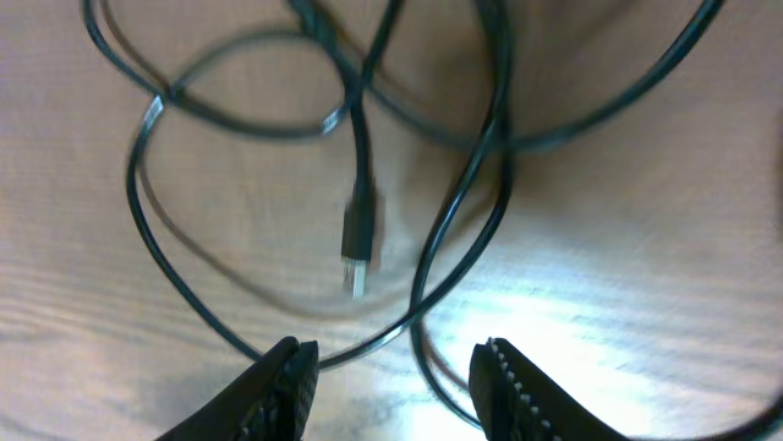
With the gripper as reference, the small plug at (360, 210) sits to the left.
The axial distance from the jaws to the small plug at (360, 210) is 7 cm.
